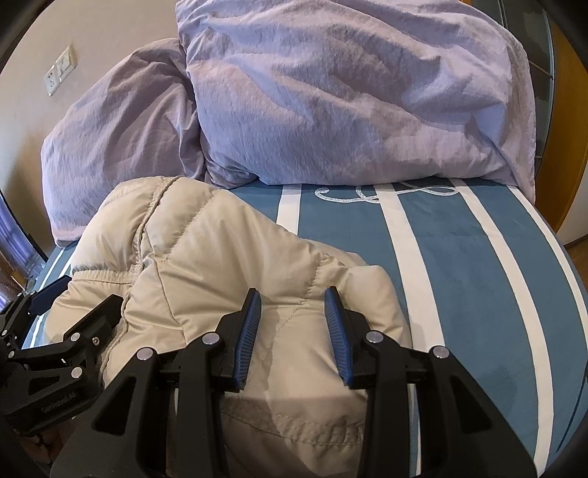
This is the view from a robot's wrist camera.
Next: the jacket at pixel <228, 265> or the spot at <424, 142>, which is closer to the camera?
the jacket at pixel <228, 265>

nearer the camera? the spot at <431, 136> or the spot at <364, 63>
the spot at <364, 63>

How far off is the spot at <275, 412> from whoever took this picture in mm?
about 74 mm

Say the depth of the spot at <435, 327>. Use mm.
about 155 mm

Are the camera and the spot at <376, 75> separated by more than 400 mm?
no

